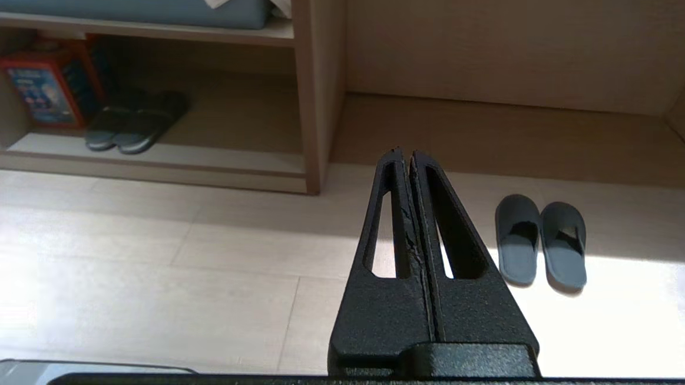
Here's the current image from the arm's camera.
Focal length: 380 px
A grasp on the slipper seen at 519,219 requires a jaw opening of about 0.095 meters.
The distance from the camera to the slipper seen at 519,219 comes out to 0.913 meters.
